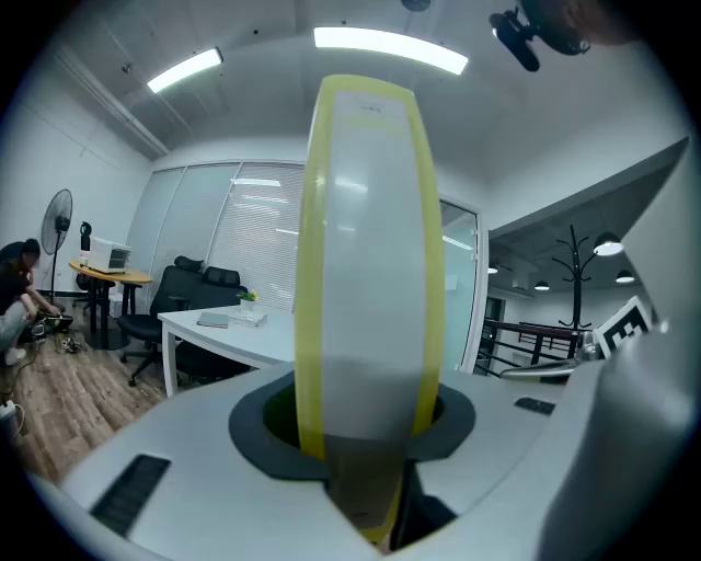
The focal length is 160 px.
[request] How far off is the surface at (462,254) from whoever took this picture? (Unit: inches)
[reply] 76.5 in
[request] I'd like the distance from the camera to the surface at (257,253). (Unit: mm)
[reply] 1548 mm
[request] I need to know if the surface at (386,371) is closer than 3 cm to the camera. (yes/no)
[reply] no
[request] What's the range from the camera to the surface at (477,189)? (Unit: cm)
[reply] 177.1 cm
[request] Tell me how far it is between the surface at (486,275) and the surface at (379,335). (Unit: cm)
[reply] 233.6 cm
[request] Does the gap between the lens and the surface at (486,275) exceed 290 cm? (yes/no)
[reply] no
